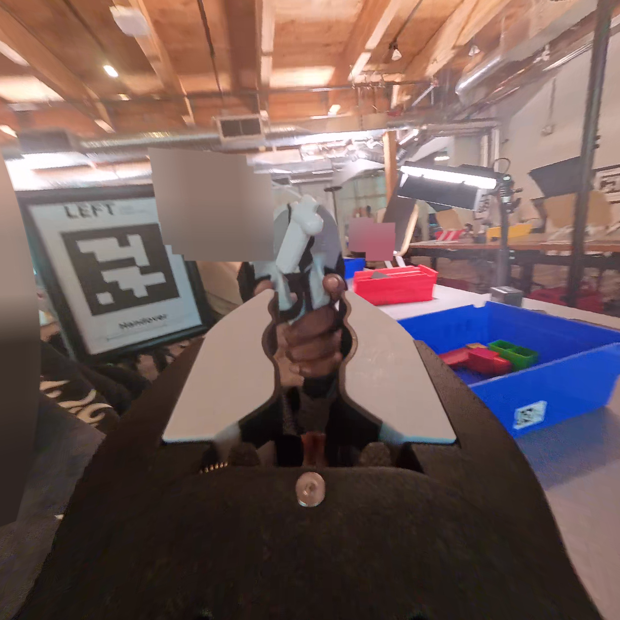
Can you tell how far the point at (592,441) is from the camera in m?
The depth of the point at (592,441) is 0.30 meters.
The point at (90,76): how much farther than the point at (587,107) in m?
From the viewpoint, the point at (90,76) is farther than the point at (587,107) by approximately 2.23 meters.
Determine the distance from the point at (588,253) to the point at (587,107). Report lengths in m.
In the real scene, the point at (588,253) and the point at (587,107) are separated by 0.78 meters, point to point.
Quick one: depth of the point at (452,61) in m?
From the viewpoint of this photo, the point at (452,61) is 4.02 meters away.
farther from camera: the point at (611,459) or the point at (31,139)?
Comparing how far the point at (611,459) and the point at (31,139) are from the camera, the farther is the point at (31,139).
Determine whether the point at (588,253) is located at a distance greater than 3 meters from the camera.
no
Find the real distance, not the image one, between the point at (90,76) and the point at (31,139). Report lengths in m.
The 3D distance between the point at (90,76) and the point at (31,139) comes to 1.19 meters.
